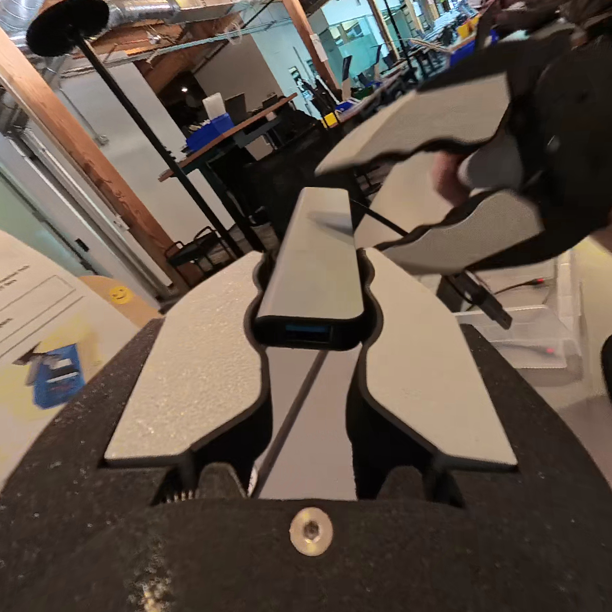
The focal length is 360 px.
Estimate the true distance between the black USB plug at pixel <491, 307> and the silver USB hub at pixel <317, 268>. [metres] about 0.30 m
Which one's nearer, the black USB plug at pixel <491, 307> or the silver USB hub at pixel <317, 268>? the silver USB hub
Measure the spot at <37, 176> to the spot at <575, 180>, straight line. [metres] about 4.61 m
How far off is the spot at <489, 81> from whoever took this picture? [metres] about 0.15 m
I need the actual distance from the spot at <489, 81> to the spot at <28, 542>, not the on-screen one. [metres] about 0.20 m
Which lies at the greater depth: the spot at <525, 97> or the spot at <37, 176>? the spot at <37, 176>
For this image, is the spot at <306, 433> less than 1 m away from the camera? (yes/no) yes
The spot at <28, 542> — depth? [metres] about 0.06 m
